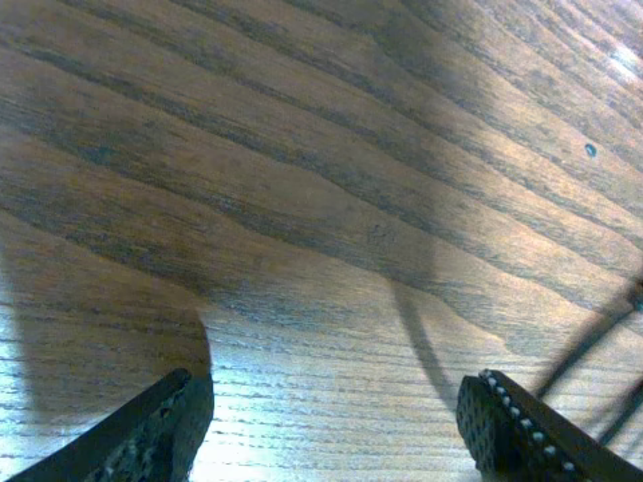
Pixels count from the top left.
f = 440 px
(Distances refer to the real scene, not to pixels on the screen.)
need distance point (458, 206) to point (308, 154)
45mm
Straight-line distance, point (354, 216) to point (130, 390)?
64mm
point (42, 343) further than 210mm from cam
Write 1 for yes and 0 for no.
0
depth from camera for point (178, 348)
98mm
